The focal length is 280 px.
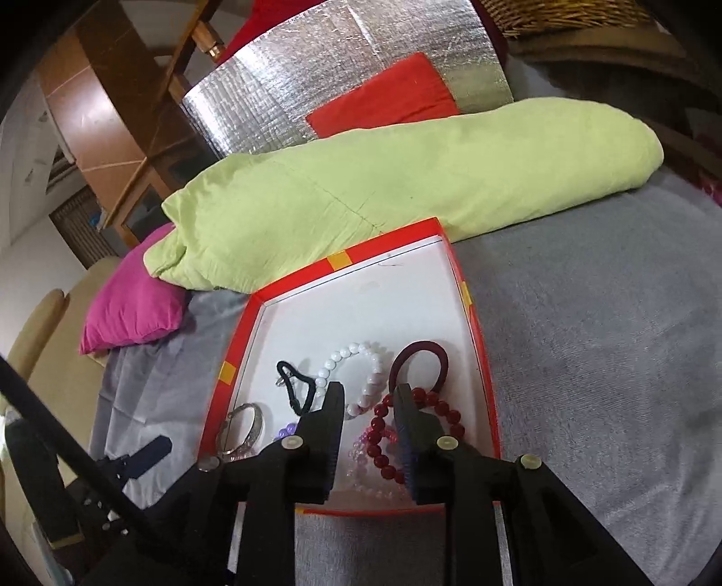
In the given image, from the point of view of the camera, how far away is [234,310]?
467mm

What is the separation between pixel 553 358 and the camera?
157 millimetres

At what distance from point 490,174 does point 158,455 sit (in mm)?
412

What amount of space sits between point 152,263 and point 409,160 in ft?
1.618

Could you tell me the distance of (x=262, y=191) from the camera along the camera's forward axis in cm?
32.0

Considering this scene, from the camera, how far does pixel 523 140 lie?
0.216 meters

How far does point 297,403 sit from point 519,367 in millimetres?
181

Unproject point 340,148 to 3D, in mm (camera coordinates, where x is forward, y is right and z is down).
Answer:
(301, -32, -213)

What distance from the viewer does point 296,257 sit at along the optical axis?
35.0 cm

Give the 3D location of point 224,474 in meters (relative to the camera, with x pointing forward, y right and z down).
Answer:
(0.065, -0.042, 0.047)

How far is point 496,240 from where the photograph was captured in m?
0.259

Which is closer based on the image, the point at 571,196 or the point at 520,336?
the point at 520,336

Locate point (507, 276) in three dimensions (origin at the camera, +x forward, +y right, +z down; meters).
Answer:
(0.221, 0.126, -0.036)

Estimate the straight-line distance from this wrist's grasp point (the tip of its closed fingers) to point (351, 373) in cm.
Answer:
10.1

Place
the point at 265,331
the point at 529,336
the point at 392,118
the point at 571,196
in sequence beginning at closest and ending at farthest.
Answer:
the point at 529,336
the point at 571,196
the point at 265,331
the point at 392,118

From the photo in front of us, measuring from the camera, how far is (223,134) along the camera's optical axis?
72.1 centimetres

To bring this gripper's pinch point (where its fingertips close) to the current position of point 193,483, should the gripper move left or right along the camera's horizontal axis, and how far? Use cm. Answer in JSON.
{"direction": "left", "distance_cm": 5.0}

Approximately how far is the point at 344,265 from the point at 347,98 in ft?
2.082

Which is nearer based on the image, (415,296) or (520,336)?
(520,336)

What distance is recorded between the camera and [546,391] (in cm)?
14.6

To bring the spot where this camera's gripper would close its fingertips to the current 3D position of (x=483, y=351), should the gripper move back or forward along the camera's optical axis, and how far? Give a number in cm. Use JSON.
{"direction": "forward", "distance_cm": 2.6}

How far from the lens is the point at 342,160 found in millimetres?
292

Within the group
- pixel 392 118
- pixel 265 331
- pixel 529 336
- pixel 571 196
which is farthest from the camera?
pixel 392 118

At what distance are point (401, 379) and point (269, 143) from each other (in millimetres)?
919

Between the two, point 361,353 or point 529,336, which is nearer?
point 529,336

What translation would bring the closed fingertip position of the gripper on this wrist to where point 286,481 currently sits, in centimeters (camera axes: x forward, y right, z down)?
(-6.4, -2.3, 0.9)

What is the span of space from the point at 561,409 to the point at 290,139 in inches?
38.17
